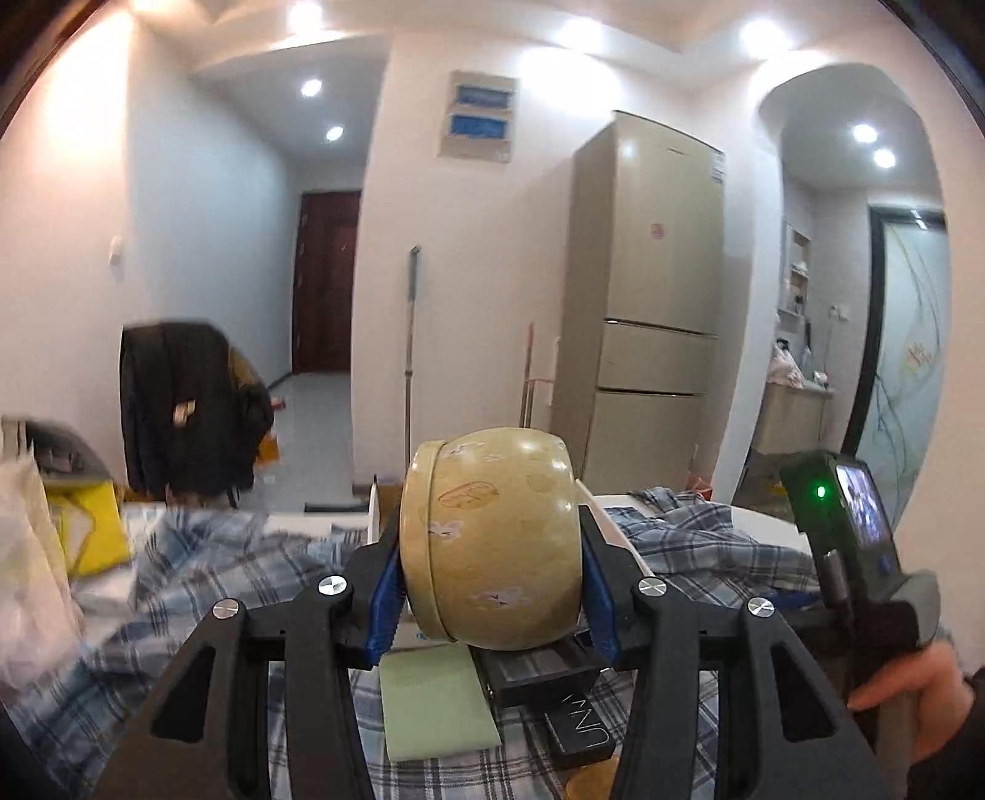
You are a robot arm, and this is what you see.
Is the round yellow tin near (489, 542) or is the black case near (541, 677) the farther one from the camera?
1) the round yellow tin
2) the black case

2) the black case

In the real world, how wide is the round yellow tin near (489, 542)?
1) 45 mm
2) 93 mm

1) 45 mm

